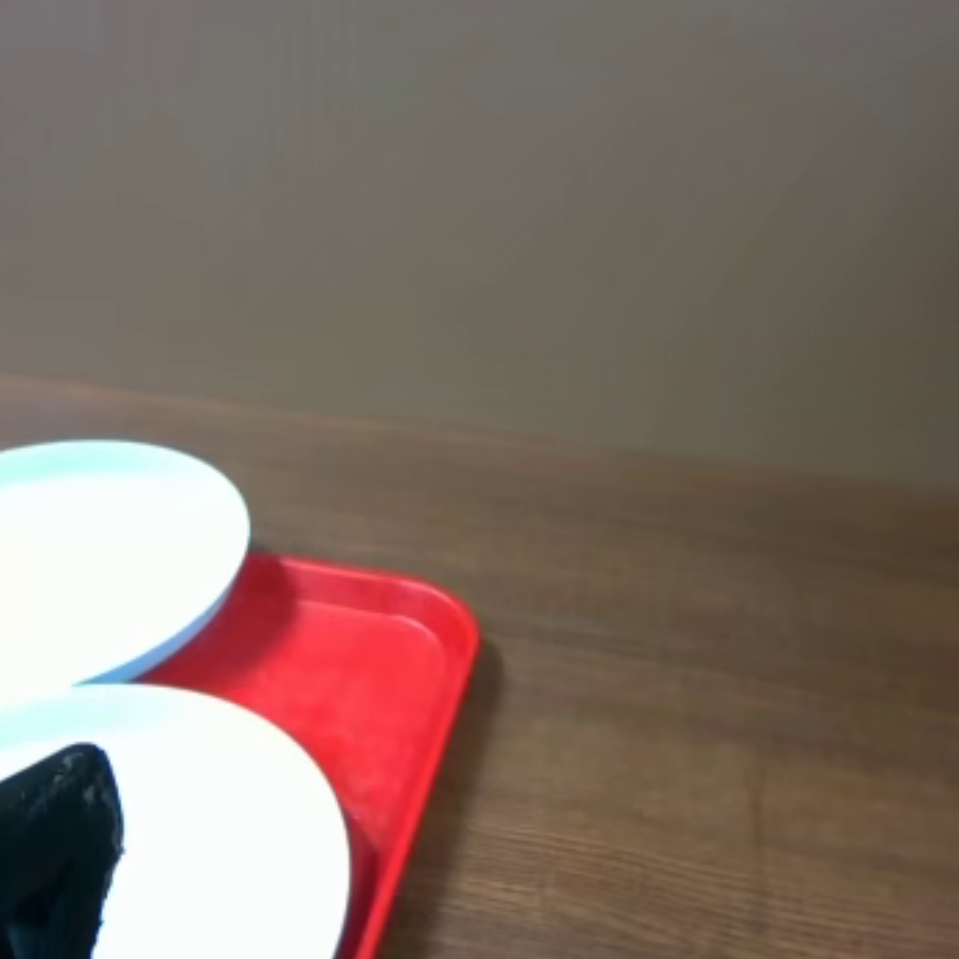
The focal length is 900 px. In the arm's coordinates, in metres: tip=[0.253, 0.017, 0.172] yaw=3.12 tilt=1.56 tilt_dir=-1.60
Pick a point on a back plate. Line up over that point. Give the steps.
Back plate: at (20, 575)
Going straight down, the gripper lands: below the picture
Error right in the picture ≈ -0.230 m
Error up in the picture ≈ 0.279 m
Picture right, in the arm's axes = (cos(yaw), sin(yaw)) = (cos(3.12), sin(3.12)) = (-1.000, 0.022)
Picture up, in the arm's axes = (-sin(yaw), cos(yaw)) = (-0.022, -1.000)
Move = error right × picture right + error up × picture up = -0.230 × (-1.000, 0.022) + 0.279 × (-0.022, -1.000) = (0.224, -0.284) m
Target = tip + move = (0.253, 0.017) + (0.224, -0.284) = (0.477, -0.267) m
Distance to move = √(0.224² + (-0.284)²) = 0.362 m
Already lined up (within 0.02 m)? 0.362 ≥ 0.02, so no
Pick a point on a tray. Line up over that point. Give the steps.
Tray: at (397, 663)
Going straight down, the gripper lands: below the picture
Error right in the picture ≈ -0.049 m
Error up in the picture ≈ 0.246 m
Picture right, in the arm's axes = (cos(yaw), sin(yaw)) = (cos(3.12), sin(3.12)) = (-1.000, 0.022)
Picture up, in the arm's axes = (-sin(yaw), cos(yaw)) = (-0.022, -1.000)
Move = error right × picture right + error up × picture up = -0.049 × (-1.000, 0.022) + 0.246 × (-0.022, -1.000) = (0.044, -0.247) m
Target = tip + move = (0.253, 0.017) + (0.044, -0.247) = (0.297, -0.230) m
Distance to move = √(0.044² + (-0.247)²) = 0.251 m
Already lined up (within 0.02 m)? 0.251 ≥ 0.02, so no
